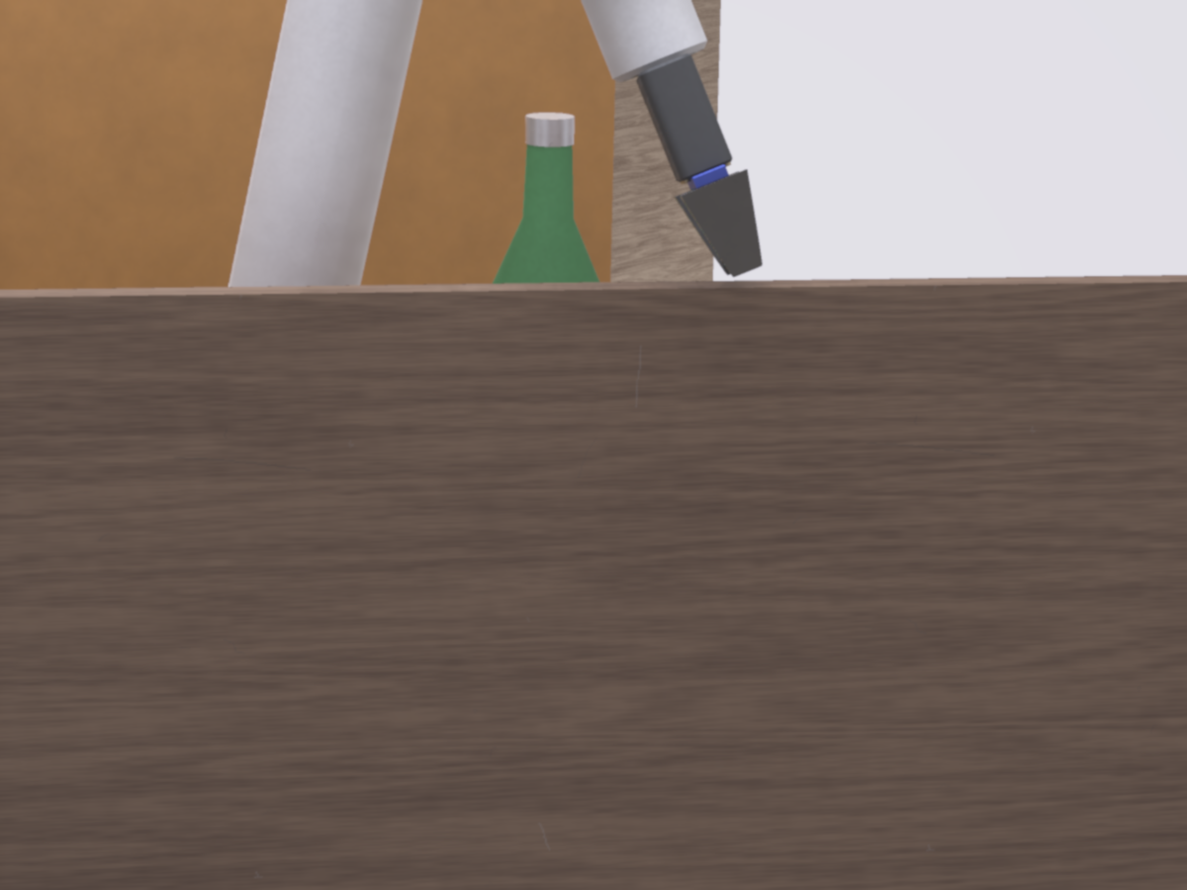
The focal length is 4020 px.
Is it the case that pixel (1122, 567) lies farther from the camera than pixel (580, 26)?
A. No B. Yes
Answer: A. No
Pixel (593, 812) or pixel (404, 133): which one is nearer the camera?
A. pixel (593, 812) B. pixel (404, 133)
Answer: A. pixel (593, 812)
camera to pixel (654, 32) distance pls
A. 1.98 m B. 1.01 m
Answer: A. 1.98 m
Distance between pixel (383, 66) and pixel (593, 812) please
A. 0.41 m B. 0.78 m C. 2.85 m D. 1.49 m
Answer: A. 0.41 m
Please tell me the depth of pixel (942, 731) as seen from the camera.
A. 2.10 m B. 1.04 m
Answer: A. 2.10 m
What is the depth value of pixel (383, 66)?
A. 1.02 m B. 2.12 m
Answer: B. 2.12 m
